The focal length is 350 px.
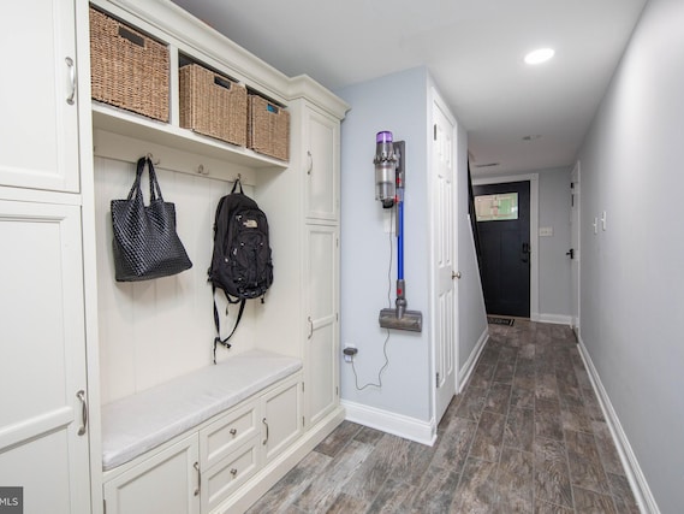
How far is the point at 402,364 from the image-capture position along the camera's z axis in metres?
2.29

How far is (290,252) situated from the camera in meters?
2.06

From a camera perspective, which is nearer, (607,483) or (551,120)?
(607,483)

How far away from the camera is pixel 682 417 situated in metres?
1.30

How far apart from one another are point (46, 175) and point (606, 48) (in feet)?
8.99

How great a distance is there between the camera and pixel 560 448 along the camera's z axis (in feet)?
7.10

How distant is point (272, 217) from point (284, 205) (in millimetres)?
111

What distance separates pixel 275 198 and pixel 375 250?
74 centimetres

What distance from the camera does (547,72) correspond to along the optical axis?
7.65ft

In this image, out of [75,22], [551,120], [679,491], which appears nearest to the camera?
[75,22]

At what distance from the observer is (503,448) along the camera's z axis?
84.8 inches

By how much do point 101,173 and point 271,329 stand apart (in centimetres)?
122

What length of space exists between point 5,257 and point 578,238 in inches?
189

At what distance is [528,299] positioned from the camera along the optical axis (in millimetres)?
5464

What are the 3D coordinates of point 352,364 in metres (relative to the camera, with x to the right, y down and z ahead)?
(0.07, 0.74, 2.45)

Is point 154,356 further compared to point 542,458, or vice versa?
point 542,458

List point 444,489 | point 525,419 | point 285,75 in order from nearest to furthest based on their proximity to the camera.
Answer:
1. point 444,489
2. point 285,75
3. point 525,419

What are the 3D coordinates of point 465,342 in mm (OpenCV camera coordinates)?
(1135, 789, 3323)

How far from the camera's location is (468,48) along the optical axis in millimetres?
2007

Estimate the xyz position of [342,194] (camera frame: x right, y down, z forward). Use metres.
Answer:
(-0.01, -0.43, 2.45)

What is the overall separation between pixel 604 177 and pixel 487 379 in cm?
189

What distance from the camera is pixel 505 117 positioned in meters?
3.10
